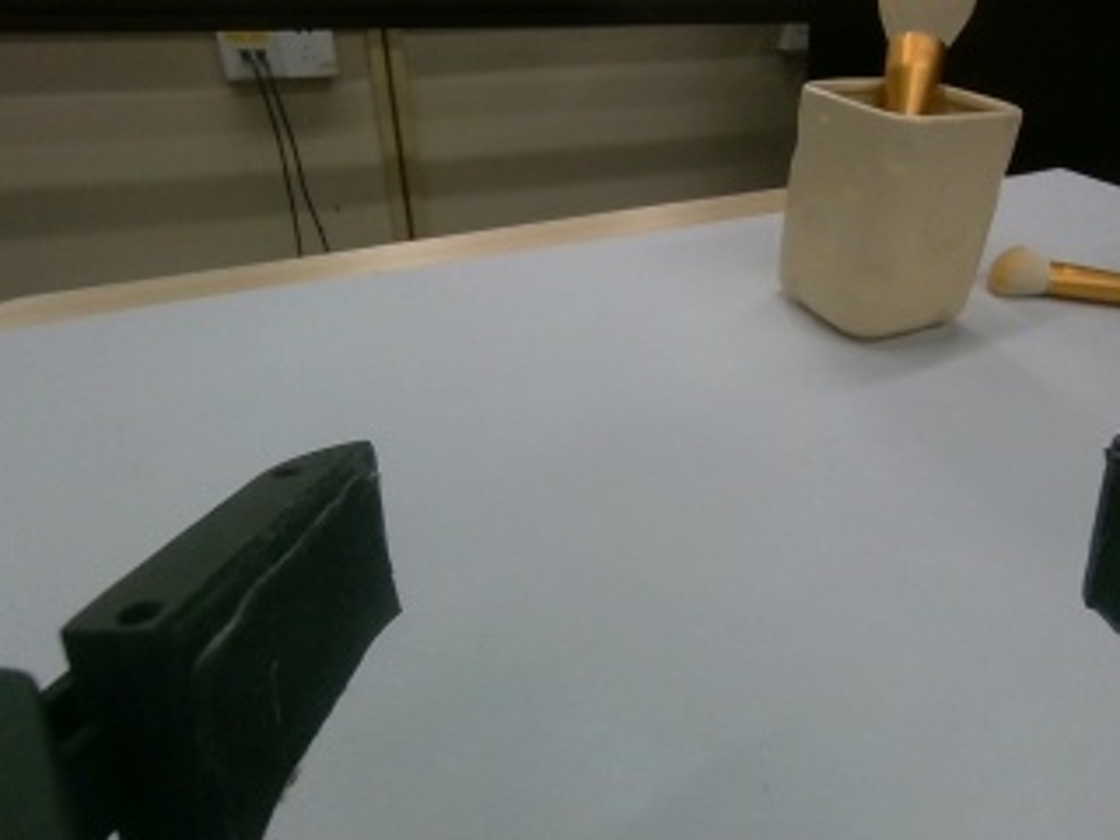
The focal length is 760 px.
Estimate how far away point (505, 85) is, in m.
1.489
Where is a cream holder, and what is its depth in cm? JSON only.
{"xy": [894, 176], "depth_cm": 32.7}
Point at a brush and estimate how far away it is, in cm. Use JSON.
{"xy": [1023, 274], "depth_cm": 43.0}
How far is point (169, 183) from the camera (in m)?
1.255
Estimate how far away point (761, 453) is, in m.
0.299
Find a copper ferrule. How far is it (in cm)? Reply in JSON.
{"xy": [1076, 281], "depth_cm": 42.8}
